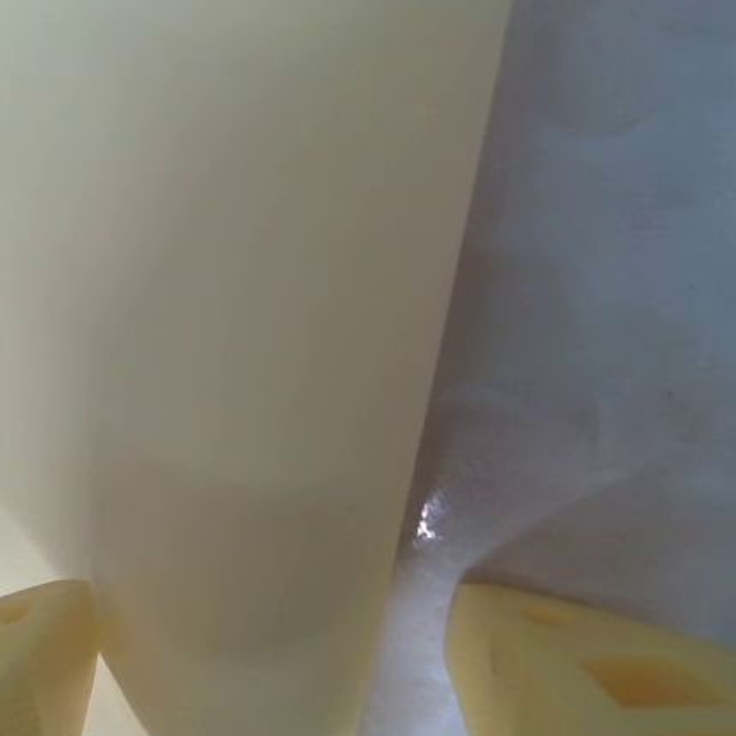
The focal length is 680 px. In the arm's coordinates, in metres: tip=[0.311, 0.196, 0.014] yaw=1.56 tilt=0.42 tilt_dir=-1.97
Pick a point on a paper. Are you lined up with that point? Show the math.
Paper: pixel (192, 154)
Spot straight below the gripper: (285, 601)
Error right in the picture ≈ -0.012 m
Error up in the picture ≈ 0.061 m
Picture right, in the arm's axes = (cos(yaw), sin(yaw)) = (cos(1.56), sin(1.56)) = (0.011, 1.000)
Picture up, in the arm's axes = (-sin(yaw), cos(yaw)) = (-1.000, 0.011)
Move = error right · picture right + error up · picture up = -0.012 · (0.011, 1.000) + 0.061 · (-1.000, 0.011) = (-0.061, -0.011) m
Target = tip + move = (0.311, 0.196) + (-0.061, -0.011) = (0.250, 0.185) m
Length of the move = √((-0.061)² + (-0.011)²) = 0.062 m
Lined up (within 0.02 m)? 0.062 ≥ 0.02, so no
